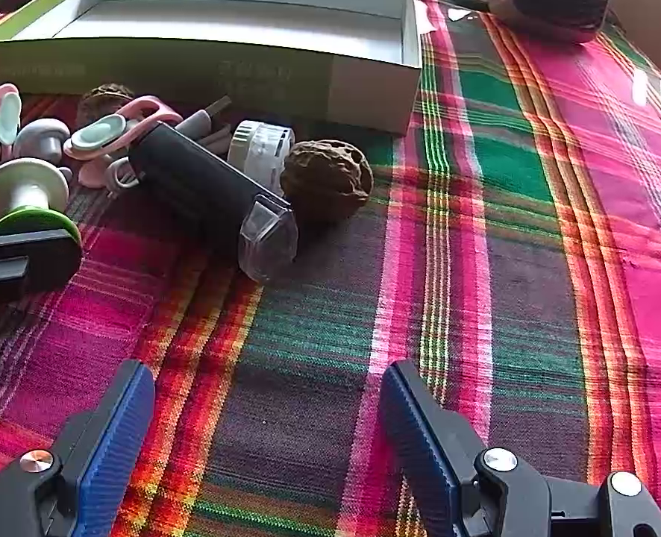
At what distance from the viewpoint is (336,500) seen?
0.11 meters

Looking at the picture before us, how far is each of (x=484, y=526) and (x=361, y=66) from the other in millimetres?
170

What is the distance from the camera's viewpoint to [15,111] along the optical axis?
14.8 cm

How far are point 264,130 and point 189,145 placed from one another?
27mm

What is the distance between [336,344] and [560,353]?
78 millimetres

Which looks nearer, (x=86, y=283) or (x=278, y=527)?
(x=278, y=527)

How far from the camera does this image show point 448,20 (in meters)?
0.31

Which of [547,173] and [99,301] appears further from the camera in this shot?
[547,173]

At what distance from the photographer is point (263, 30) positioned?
0.851ft

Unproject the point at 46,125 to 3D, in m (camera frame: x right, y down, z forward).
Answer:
(-0.113, -0.058, 0.153)

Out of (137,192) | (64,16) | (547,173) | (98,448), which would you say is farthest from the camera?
(64,16)

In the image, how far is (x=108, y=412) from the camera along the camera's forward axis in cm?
8.5

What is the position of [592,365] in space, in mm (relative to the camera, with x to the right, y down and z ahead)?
(93, 34, 140)

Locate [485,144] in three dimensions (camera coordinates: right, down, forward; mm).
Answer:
(76, -58, 207)

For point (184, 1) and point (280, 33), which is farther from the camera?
point (184, 1)

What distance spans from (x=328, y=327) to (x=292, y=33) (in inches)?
8.02

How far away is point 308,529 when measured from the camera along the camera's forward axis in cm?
10.2

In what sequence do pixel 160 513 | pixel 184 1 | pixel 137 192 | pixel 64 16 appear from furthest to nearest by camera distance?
pixel 184 1 > pixel 64 16 > pixel 137 192 > pixel 160 513

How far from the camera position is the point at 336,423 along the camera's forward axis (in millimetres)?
121

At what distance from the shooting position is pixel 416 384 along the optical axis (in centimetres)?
10.4

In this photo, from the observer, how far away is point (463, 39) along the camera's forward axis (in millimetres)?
292

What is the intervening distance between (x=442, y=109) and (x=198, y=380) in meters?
0.18

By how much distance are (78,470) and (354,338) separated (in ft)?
0.29
